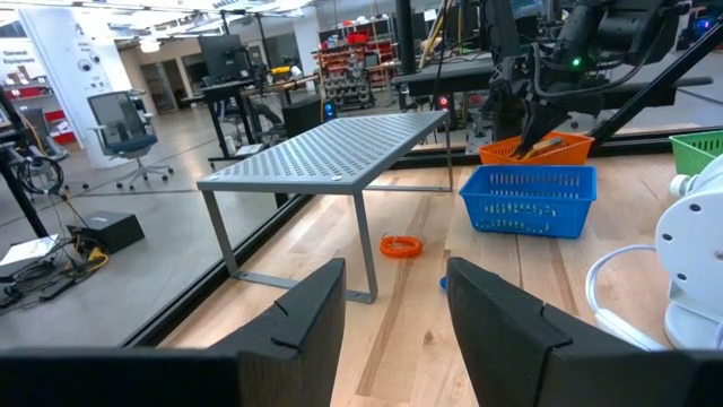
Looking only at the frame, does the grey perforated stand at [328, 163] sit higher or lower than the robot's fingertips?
higher
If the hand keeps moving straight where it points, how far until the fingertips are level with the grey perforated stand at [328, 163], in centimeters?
30.5 cm
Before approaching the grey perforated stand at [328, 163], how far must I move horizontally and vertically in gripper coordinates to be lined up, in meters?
left 0.052 m; down 0.039 m
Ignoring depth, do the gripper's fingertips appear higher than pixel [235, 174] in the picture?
no
